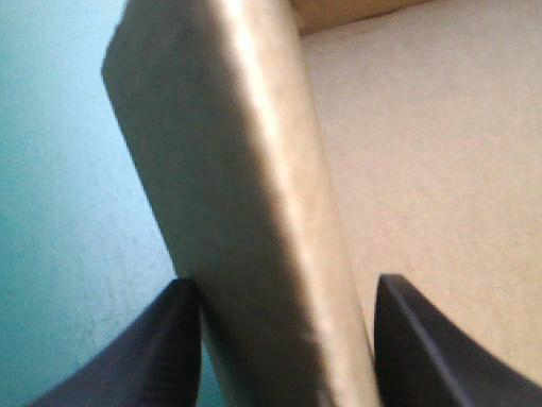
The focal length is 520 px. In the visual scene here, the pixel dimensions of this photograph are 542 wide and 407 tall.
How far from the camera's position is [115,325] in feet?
1.235

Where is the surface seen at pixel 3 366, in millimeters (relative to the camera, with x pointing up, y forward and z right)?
(-104, 351, -171)

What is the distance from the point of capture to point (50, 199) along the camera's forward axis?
1.311ft

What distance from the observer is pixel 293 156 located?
81 millimetres

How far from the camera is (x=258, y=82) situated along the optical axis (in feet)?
0.257

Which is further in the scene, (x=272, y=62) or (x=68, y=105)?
(x=68, y=105)

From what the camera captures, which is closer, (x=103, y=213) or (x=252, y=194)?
(x=252, y=194)

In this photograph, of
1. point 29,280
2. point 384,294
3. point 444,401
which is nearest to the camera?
point 444,401

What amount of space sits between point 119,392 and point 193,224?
41 mm

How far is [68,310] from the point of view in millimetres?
373

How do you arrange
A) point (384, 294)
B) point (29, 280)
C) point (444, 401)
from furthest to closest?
point (29, 280) > point (384, 294) > point (444, 401)

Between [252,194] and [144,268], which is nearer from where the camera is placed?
[252,194]

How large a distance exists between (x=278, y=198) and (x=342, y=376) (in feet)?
0.102

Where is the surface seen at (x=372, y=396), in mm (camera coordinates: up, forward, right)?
(-33, 92, 17)

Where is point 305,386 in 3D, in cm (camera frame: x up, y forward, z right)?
(-3.0, 8.9, 0.6)

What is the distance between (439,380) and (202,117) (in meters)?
0.055

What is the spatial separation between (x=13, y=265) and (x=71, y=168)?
8.3 centimetres

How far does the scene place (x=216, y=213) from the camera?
9.6cm

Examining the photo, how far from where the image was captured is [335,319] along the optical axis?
0.085m

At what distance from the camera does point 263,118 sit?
0.079 meters

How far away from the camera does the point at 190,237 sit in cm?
11.3

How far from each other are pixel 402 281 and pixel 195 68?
0.062m

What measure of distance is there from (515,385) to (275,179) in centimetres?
4.4
